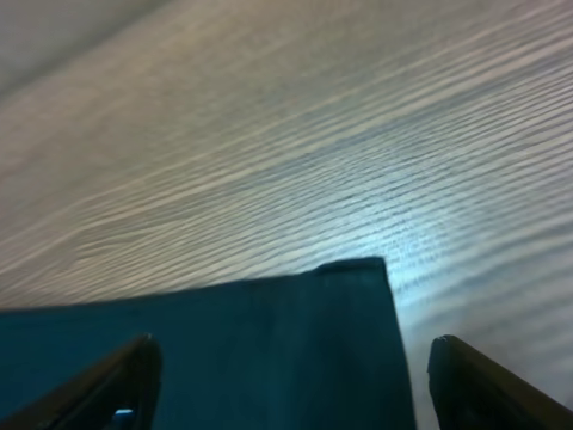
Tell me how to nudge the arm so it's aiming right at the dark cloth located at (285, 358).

Left 5 mm, down 87 mm

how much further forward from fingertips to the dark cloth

86 mm

